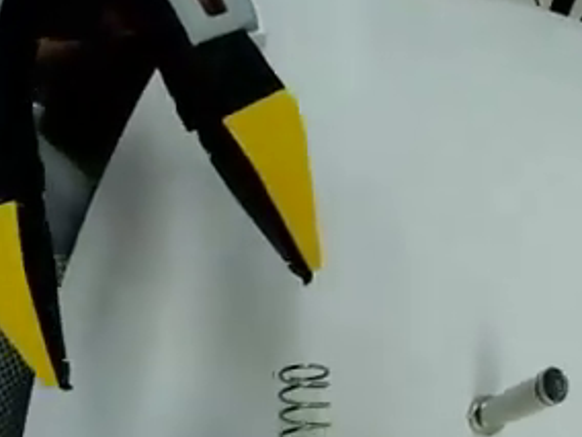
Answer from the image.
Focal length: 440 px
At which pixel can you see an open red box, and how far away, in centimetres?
I can't spot any open red box.

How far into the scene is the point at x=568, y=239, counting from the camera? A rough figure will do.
~21 centimeters.

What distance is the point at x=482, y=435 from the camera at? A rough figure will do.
~15 centimeters.

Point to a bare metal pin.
x=517, y=403

